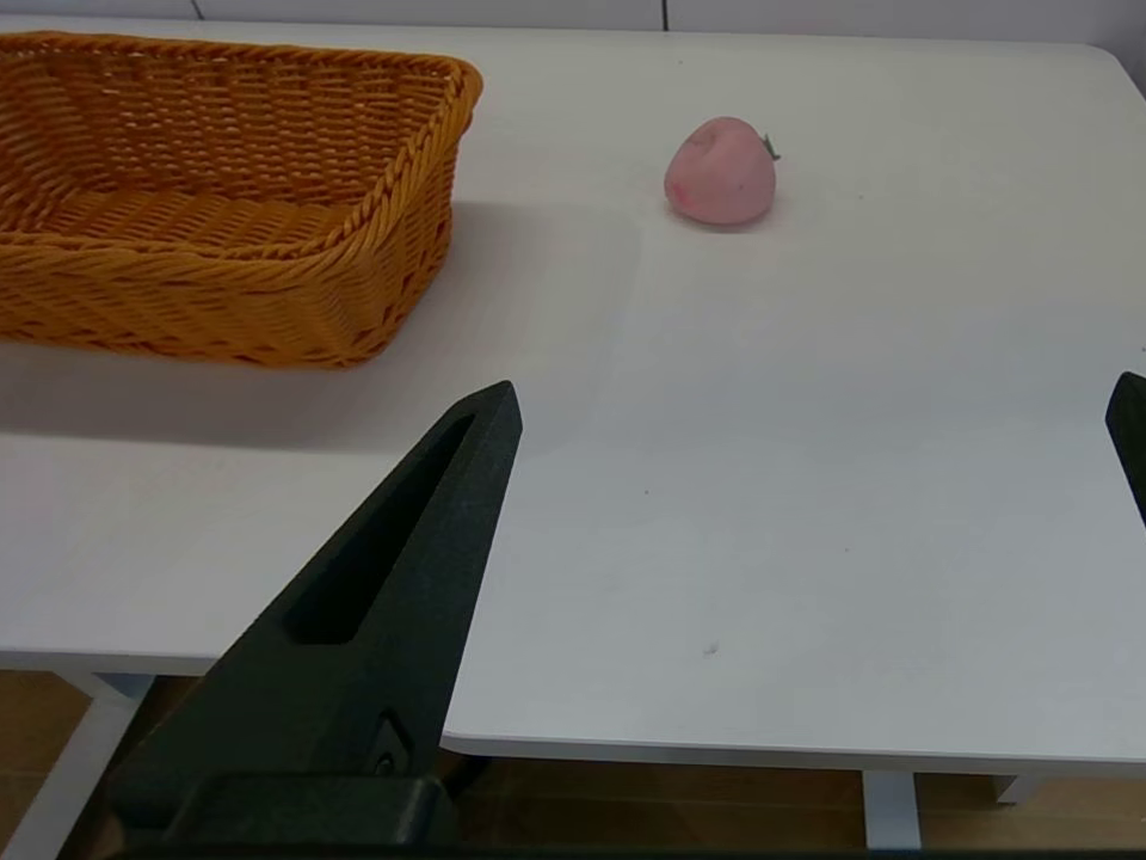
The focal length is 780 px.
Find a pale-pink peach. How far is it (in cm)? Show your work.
Pixel: (719, 171)
Edge pixels: (714, 227), (729, 117)
Span in pixels = √((729 - 714)² + (227 - 117)²) = 111 px
True span ≈ 5.8 cm
Depth = focal length · true span / span in pixels = 780 · 5.8 / 111 = 40.8 cm
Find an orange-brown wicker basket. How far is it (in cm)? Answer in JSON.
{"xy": [202, 191], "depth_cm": 43.0}
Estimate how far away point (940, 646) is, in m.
0.258
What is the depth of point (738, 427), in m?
0.319
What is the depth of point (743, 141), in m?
0.400
